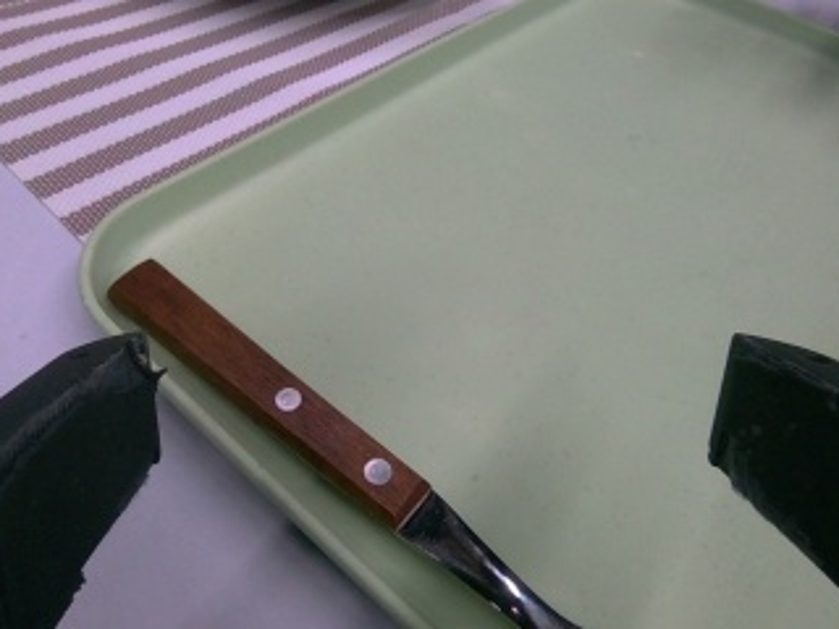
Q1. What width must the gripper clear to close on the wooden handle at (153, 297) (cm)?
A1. 1.3 centimetres

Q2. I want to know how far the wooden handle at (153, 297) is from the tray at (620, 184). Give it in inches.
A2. 7.0 inches

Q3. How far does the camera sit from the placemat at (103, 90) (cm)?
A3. 22.7 centimetres

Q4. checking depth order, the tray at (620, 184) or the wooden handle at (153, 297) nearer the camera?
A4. the wooden handle

